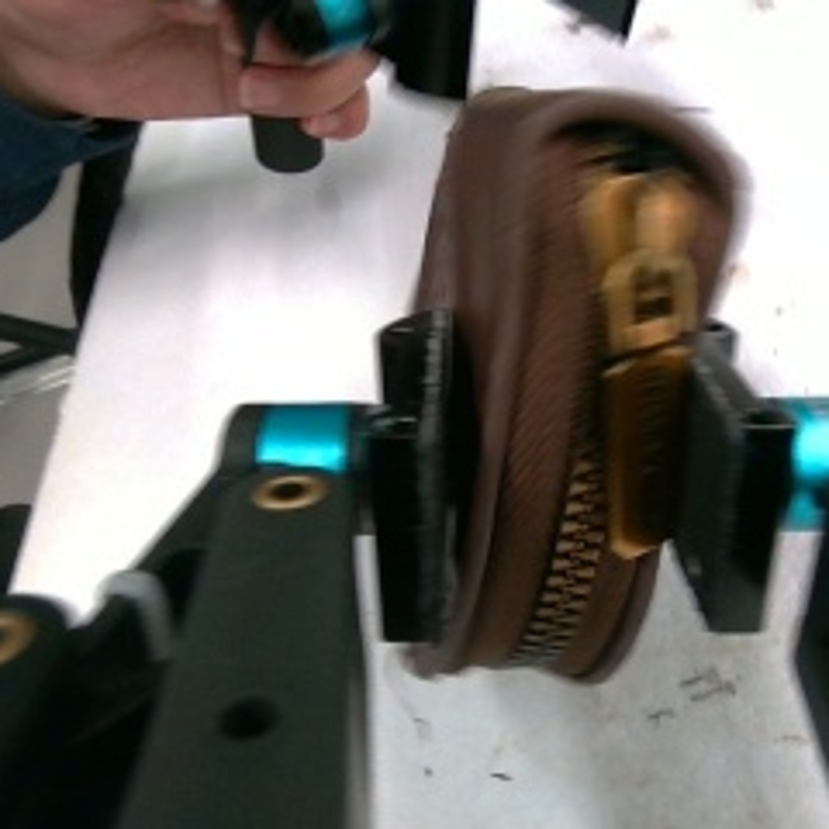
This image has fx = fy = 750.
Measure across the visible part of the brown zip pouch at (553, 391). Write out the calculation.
True span ≈ 8.6 cm
Opposite edges: (498, 666), (613, 94)
Apparent span = √((613 − 498)² + (666 − 94)²) = 583 px
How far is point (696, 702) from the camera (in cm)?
13.0
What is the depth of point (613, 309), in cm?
9.4
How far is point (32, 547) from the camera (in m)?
0.211
